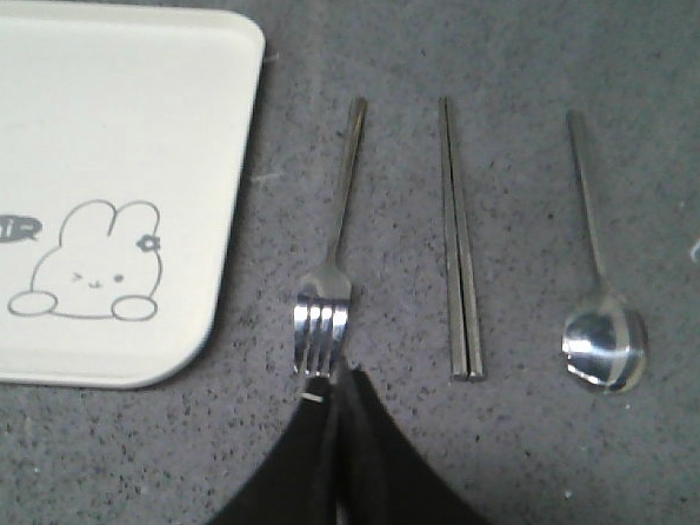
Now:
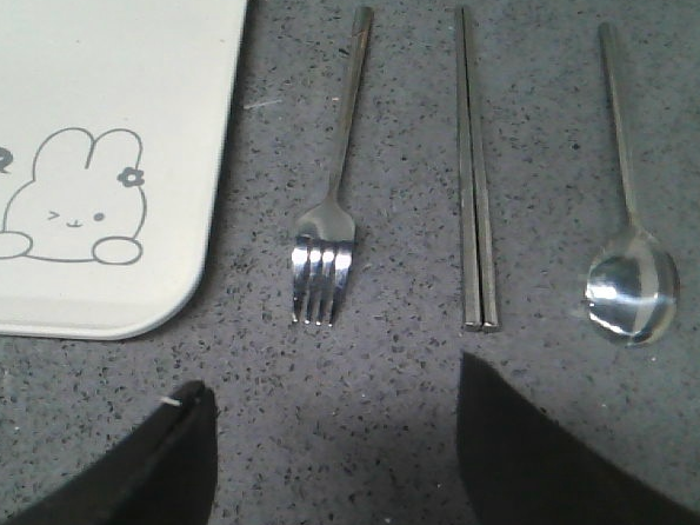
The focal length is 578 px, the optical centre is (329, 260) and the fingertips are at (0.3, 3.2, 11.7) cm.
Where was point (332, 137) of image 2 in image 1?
[330, 208]
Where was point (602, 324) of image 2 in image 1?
[580, 374]
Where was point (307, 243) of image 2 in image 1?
[307, 300]
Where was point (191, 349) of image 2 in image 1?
[199, 396]
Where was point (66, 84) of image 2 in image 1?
[92, 162]
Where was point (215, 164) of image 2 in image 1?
[225, 232]
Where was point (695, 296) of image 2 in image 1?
[665, 349]
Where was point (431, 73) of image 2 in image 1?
[418, 153]
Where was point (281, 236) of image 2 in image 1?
[284, 294]
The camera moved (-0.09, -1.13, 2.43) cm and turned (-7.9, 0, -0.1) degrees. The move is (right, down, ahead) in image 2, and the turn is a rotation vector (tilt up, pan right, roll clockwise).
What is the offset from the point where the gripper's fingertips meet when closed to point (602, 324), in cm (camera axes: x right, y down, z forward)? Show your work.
In image 1: (580, 374)
Lens distortion: small
With the camera's turn undone = (580, 374) rotated by (7.9, 0, 0.1) degrees = (576, 293)
Shift in y = 293 - 324 = -31 px
Pixels from centre = 293 - 260 = 33 px
Depth = (focal length * move down - pixels from centre * move ahead) / shift = (578 * (-1.13) - 33 * 2.43) / (-31) = (-653.14 - 80.19) / (-31) = -733.33 / (-31) = 23.7 cm
Right of the camera = (x - centre x) * depth / focal length = (602 - 329) * 23.7 / 578 = 11.2 cm
Down from the camera = (y - centre y) * depth / focal length = (324 - 260) * 23.7 / 578 = 2.6 cm
From the fingertips = (right, down, depth) - fingertips = (11.2, 2.6, 23.7) - (0.3, 3.2, 11.7) = (10.9, -0.6, 12.0) cm
Between the fingers? no
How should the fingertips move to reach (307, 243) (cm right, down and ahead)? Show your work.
In image 1: (307, 300)
Lens distortion: small
With the camera's turn undone = (307, 300) rotated by (7.9, 0, 0.1) degrees = (307, 220)
Shift in y = 220 - 243 = -23 px
Pixels from centre = 220 - 260 = -40 px
Depth = (focal length * move down - pixels from centre * move ahead) / shift = (578 * (-1.13) - (-40) * 2.43) / (-23) = (-653.14 - (-97.2)) / (-23) = -555.94 / (-23) = 24.2 cm
Right of the camera = (x - centre x) * depth / focal length = (307 - 329) * 24.2 / 578 = -0.9 cm
Down from the camera = (y - centre y) * depth / focal length = (243 - 260) * 24.2 / 578 = -0.7 cm
From the fingertips = (right, down, depth) - fingertips = (-0.9, -0.7, 24.2) - (0.3, 3.2, 11.7) = (-1.2, -3.9, 12.5) cm
Between the fingers? no
